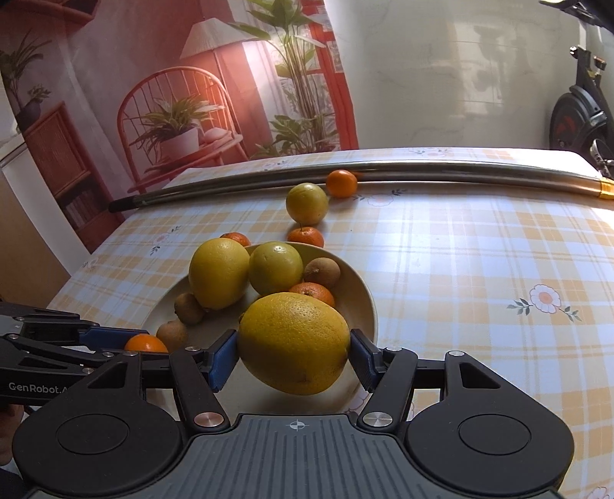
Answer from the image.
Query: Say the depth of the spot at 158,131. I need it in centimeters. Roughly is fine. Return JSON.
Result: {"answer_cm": 83}
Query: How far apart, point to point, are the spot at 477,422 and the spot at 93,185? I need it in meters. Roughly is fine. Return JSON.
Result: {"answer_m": 1.12}
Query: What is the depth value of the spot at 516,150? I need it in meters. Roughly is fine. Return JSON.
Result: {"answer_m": 0.35}
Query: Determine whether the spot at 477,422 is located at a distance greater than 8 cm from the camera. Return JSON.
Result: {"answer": false}
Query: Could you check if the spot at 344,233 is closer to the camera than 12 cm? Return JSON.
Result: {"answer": false}
